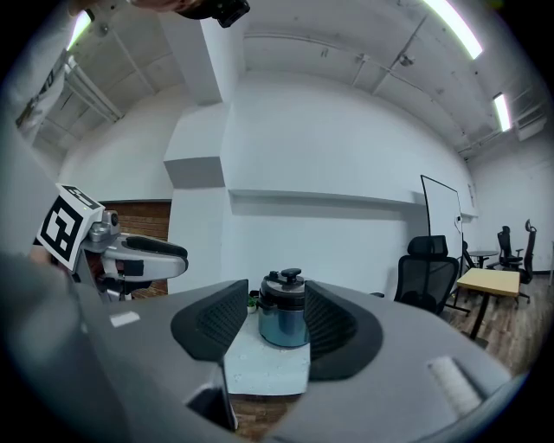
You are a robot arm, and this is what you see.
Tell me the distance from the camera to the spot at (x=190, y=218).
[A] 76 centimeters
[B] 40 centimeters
[A] 76 centimeters
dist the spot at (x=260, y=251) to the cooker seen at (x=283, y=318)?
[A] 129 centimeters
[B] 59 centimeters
[B] 59 centimeters
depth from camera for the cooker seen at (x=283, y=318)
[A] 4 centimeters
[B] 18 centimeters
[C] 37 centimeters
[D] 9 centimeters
[C] 37 centimeters
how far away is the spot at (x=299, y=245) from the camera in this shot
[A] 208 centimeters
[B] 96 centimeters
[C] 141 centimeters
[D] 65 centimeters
[B] 96 centimeters
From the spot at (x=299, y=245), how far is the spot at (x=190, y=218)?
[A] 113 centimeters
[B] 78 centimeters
[B] 78 centimeters
